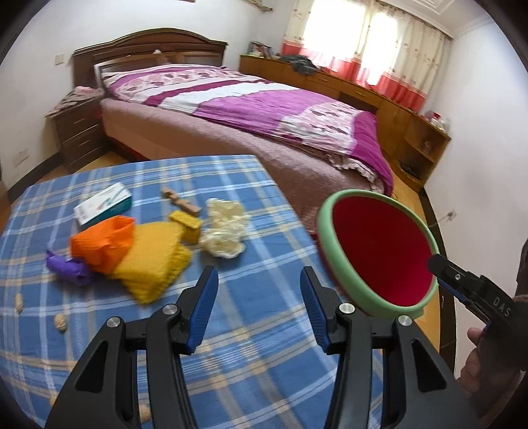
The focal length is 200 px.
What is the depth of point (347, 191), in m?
0.338
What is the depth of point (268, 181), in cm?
36.4
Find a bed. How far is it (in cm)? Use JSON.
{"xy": [264, 109], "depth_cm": 82.7}
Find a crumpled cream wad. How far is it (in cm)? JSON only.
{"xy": [224, 228], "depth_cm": 21.8}
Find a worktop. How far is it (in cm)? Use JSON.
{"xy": [231, 317], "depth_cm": 18.4}
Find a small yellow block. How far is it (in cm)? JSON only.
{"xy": [186, 224], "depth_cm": 22.3}
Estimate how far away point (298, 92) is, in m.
1.570
